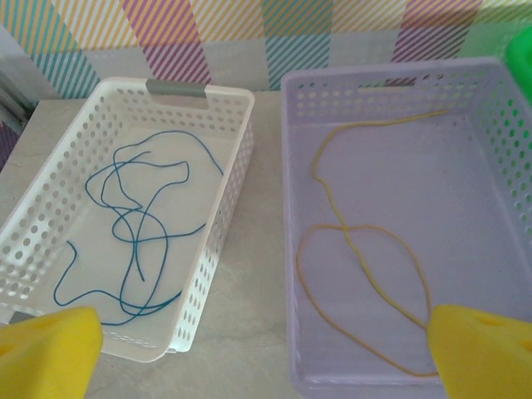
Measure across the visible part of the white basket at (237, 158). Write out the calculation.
Real size ≈ 21.5 cm
Edge pixels: (33, 179), (225, 236)
Size in pixels = √((225 - 33)² + (236 - 179)²) = 200 px
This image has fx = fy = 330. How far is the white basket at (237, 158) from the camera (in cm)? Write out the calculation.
Depth = focal length · real size / size in pixels = 330 · 21.5 / 200 = 35.5 cm
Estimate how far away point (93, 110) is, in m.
0.406
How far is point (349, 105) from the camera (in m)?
0.422
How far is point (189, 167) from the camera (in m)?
0.433
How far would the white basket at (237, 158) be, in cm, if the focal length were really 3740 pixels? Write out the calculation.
Depth = focal length · real size / size in pixels = 3740 · 21.5 / 200 = 402.1 cm
